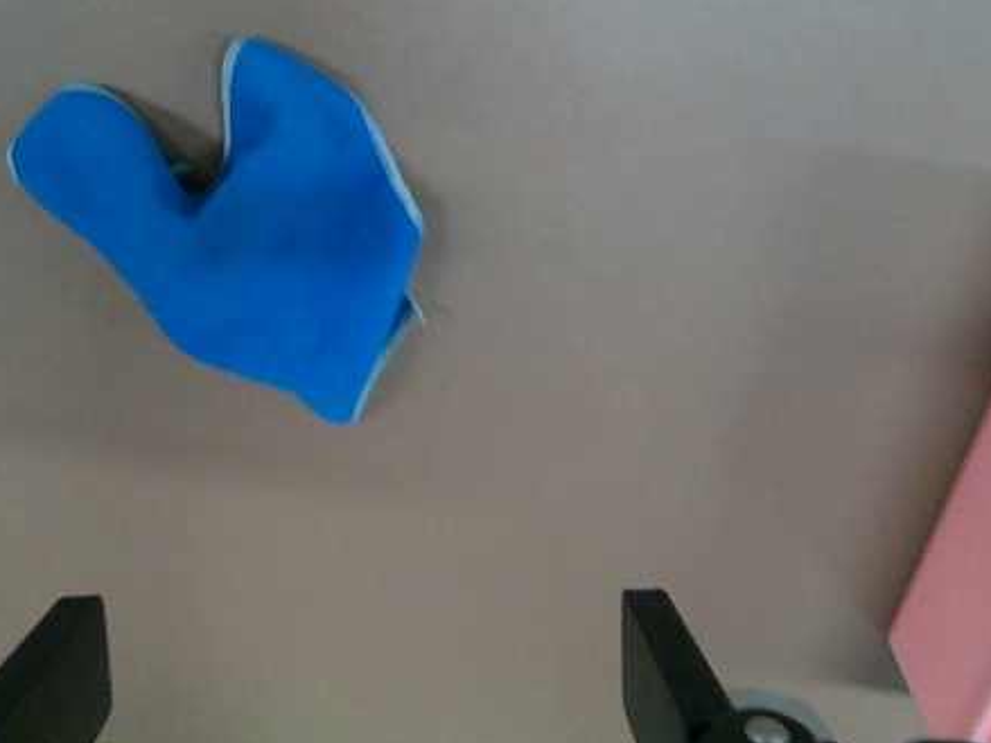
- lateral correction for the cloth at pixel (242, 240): left
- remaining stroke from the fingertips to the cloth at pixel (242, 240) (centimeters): 28
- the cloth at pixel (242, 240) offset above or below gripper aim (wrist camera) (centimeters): up by 5
